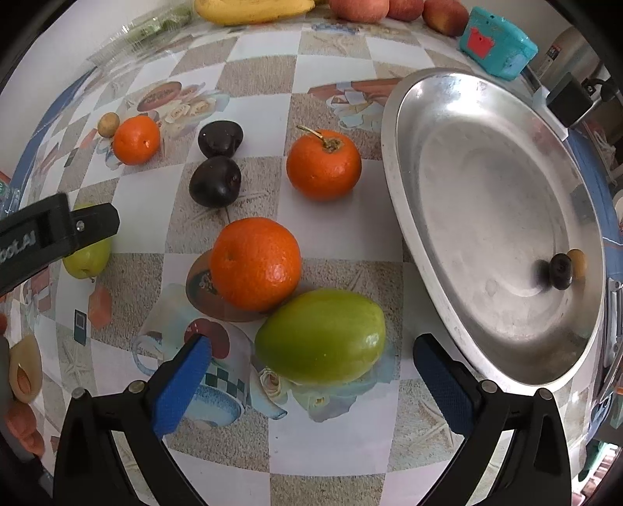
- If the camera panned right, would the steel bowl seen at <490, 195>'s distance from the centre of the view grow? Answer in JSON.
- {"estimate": "no"}
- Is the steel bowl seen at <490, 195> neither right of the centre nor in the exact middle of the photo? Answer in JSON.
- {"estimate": "no"}
